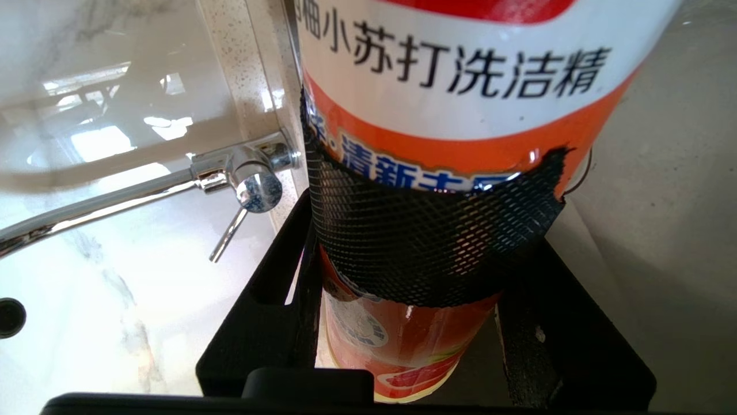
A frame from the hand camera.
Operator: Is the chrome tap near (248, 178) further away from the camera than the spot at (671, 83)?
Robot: Yes.
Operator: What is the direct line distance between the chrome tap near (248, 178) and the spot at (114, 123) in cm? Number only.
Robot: 16.8
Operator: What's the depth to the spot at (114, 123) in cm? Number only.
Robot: 39.7
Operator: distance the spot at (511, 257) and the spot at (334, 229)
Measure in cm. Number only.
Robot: 3.9
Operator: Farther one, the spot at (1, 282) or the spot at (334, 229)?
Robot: spot at (1, 282)
